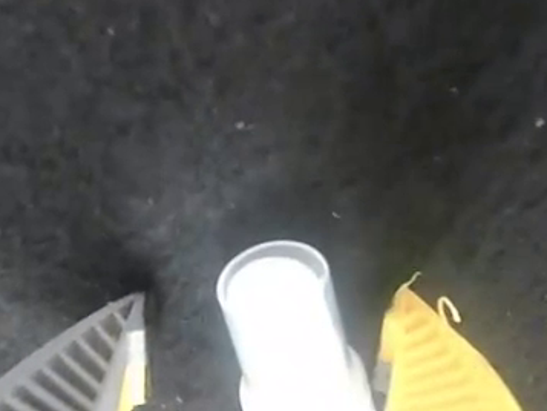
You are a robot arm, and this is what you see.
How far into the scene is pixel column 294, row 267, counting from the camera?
0.107m
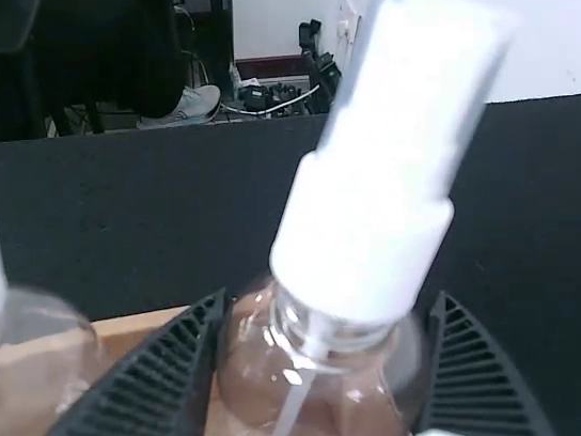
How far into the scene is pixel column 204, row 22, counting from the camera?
1.652m
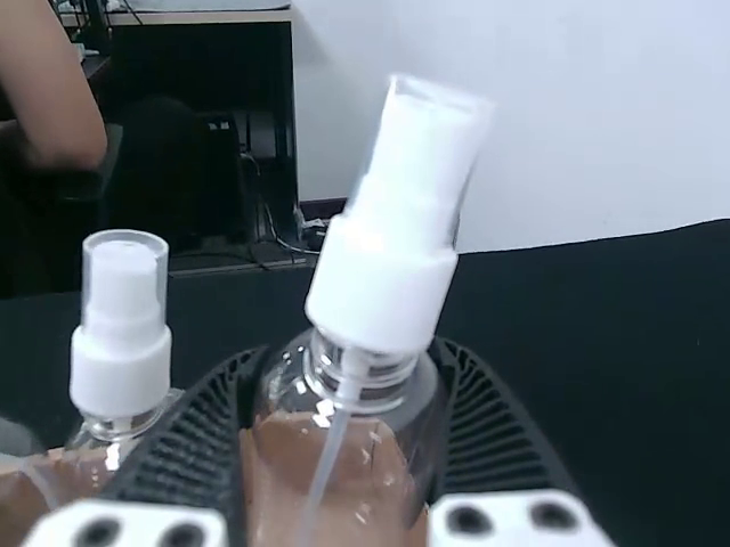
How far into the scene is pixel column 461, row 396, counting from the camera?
0.110m
